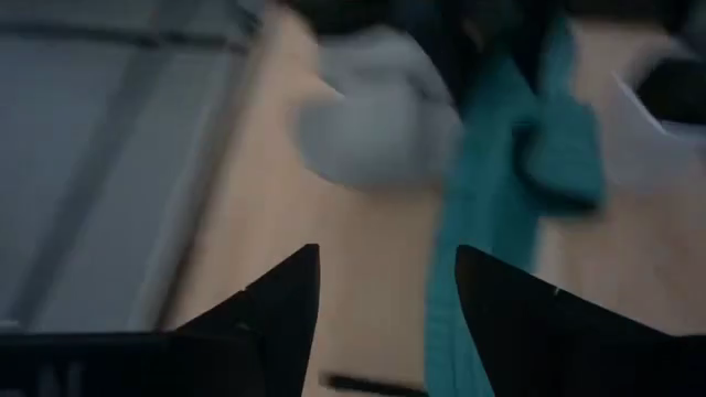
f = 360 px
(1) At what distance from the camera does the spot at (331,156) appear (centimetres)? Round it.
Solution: 35 cm
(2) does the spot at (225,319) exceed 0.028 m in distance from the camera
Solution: yes
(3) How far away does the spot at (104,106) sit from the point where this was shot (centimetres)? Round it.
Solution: 193 cm
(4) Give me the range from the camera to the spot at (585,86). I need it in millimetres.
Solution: 592 mm
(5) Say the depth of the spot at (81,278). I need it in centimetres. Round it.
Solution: 151 cm
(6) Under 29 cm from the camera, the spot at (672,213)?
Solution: no
